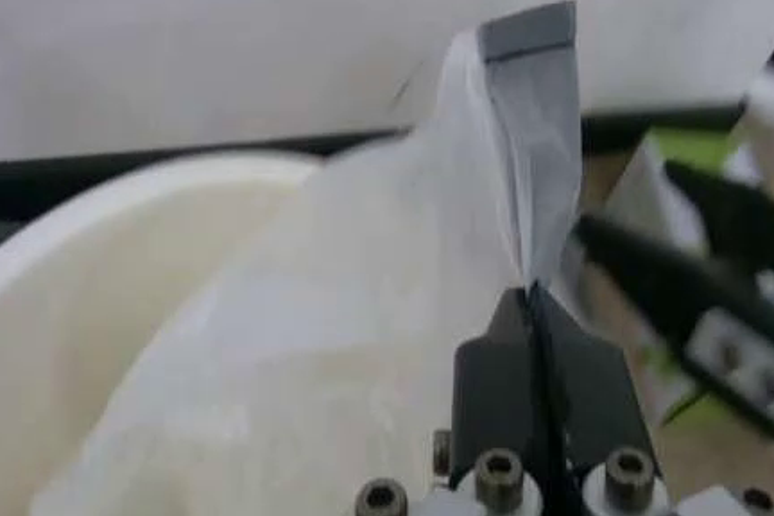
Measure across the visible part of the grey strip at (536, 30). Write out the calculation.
Physical size ~ 2.8 cm
Edge pixels: (479, 42), (576, 23)
Apparent size = sqrt((576 - 479)**2 + (42 - 23)**2) = 99 px
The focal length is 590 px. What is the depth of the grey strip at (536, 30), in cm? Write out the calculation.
Distance = focal length * physical size / apparent size = 590 * 2.8 / 99 = 16.7 cm
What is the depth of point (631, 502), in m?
0.09
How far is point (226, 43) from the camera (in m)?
0.44
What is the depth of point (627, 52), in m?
0.61
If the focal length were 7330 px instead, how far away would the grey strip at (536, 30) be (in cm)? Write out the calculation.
Distance = focal length * physical size / apparent size = 7330 * 2.8 / 99 = 207.3 cm
